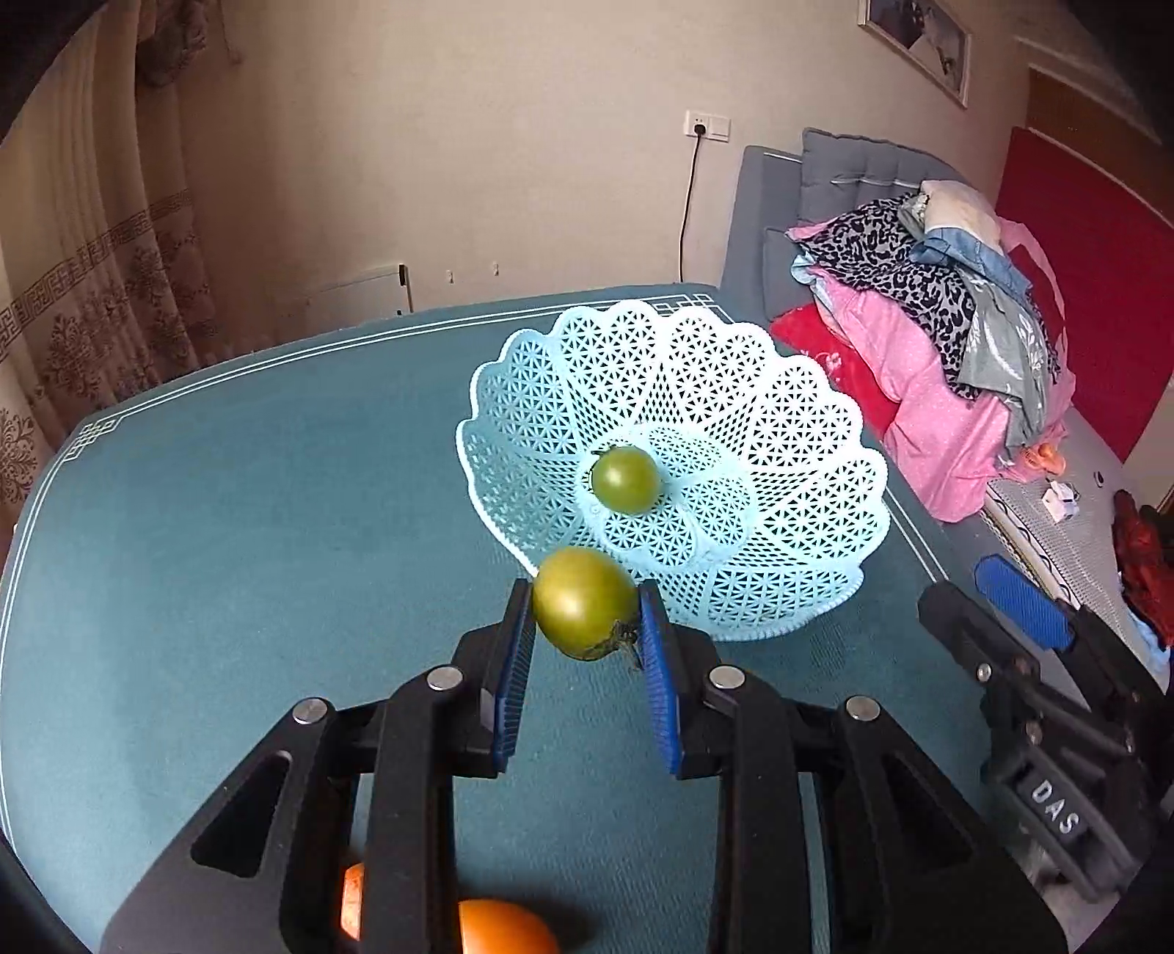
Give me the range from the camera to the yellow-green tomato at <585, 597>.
11 centimetres
